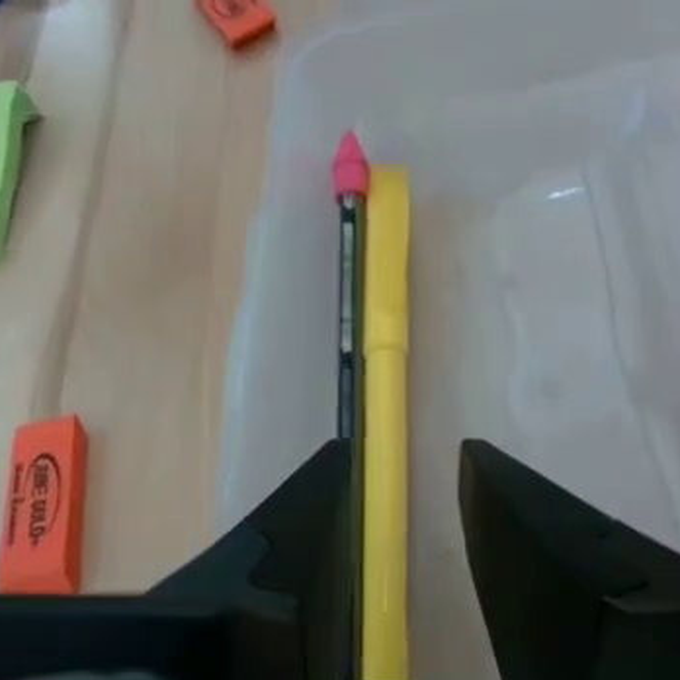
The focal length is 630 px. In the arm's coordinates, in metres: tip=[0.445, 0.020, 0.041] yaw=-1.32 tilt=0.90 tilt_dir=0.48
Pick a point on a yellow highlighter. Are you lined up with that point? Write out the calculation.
Yellow highlighter: pixel (385, 423)
Where the gripper would land if it went straight down: (439, 523)
Gap right in the image ~ -0.010 m
Gap up in the image ~ 0.022 m
Image right, in the arm's axes = (cos(yaw), sin(yaw)) = (cos(-1.32), sin(-1.32)) = (0.248, -0.969)
Image up, in the arm's axes = (-sin(yaw), cos(yaw)) = (0.969, 0.248)
Move = gap right * image right + gap up * image up = -0.010 * (0.248, -0.969) + 0.022 * (0.969, 0.248) = (0.019, 0.015) m
New position = tip + move = (0.445, 0.020) + (0.019, 0.015) = (0.464, 0.035) m
Distance to move = sqrt(0.019**2 + 0.015**2) = 0.024 m
Lined up (within 0.02 m)? 0.024 >= 0.02, so no
